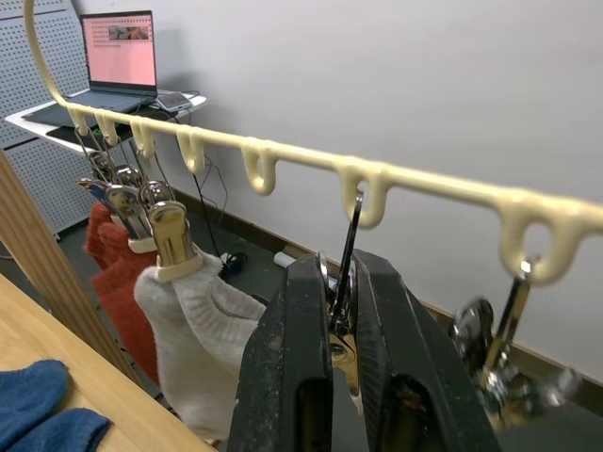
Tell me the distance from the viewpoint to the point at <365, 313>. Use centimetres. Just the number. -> 7.7
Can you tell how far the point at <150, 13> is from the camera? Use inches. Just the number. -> 41.4
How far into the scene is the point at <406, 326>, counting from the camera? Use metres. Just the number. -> 0.069
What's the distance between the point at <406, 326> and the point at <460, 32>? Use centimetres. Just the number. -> 74.6
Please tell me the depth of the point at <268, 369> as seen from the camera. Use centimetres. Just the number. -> 6.3
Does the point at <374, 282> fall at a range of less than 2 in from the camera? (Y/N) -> N
